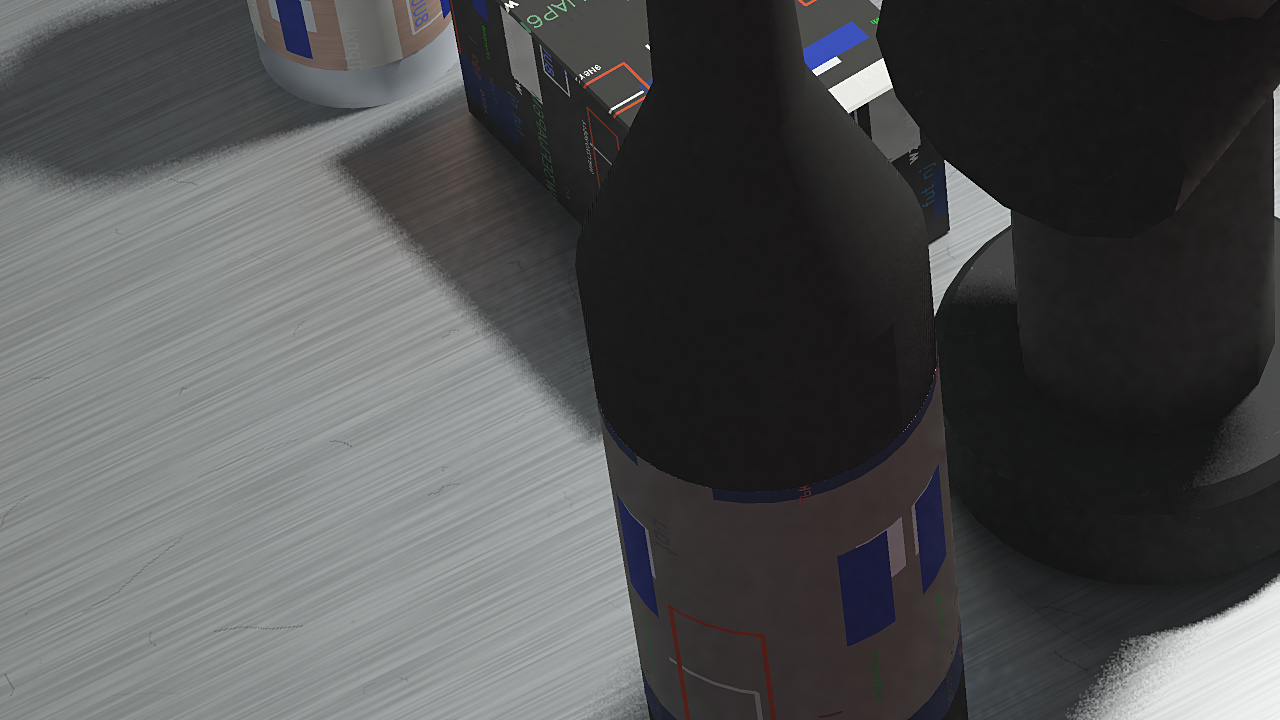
Of the two, the spot at pixel <1154, 444> and the spot at pixel <900, 295>, the one nearest the camera is the spot at pixel <900, 295>.
The spot at pixel <1095, 456> has a depth from the camera of 4.0 ft.
The segment joining the spot at pixel <900, 295> and the spot at pixel <295, 10> has a length of 1.1 ft.
Out of the spot at pixel <1219, 216> and the spot at pixel <295, 10>, closest to the camera is the spot at pixel <1219, 216>.
The z-distance from the camera to the spot at pixel <929, 401> is 3.6 ft.
The depth of the spot at pixel <1062, 366> is 4.0 ft.
